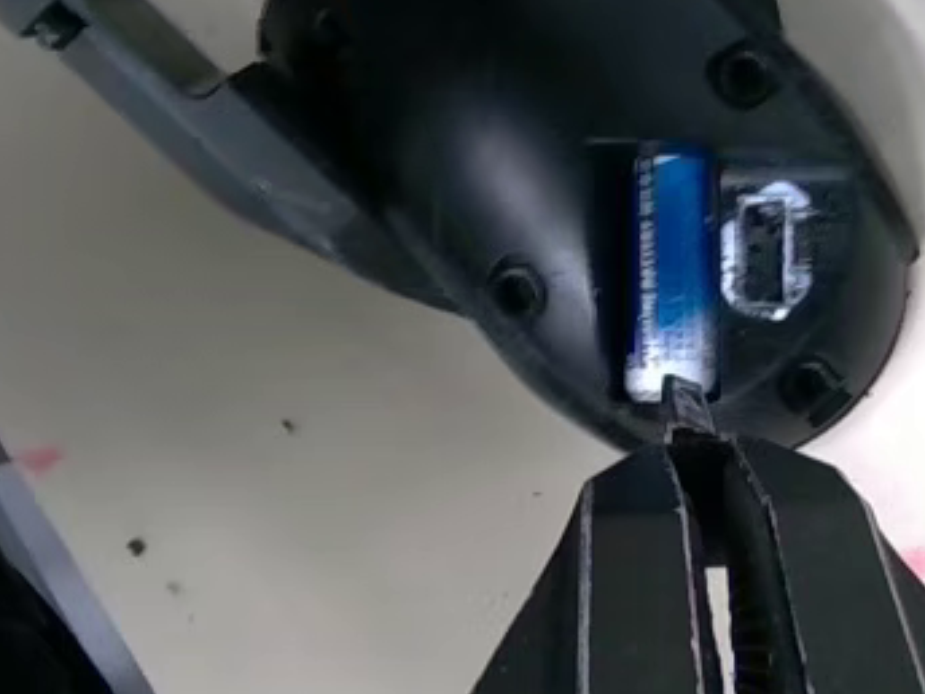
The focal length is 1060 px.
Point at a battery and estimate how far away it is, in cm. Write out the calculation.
Pixel: (676, 297)
Opposite edges: (670, 151), (670, 375)
Size in pixels = 375 − 151 = 224 px
True size ≈ 2.9 cm
Distance from the camera = focal length × true size / size in pixels = 1060 × 2.9 / 224 = 13.7 cm
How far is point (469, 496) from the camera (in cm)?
16.9
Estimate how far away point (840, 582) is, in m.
0.072
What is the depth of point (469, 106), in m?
0.138
